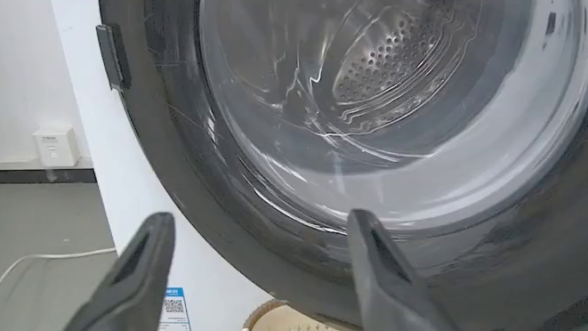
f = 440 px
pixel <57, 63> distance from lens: 101.1 cm.
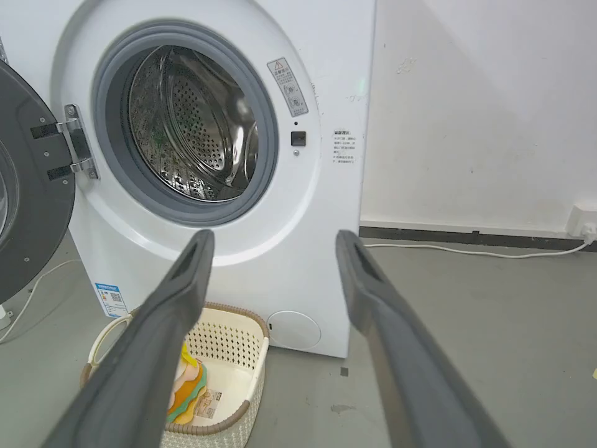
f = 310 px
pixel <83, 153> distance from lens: 53.0 cm.
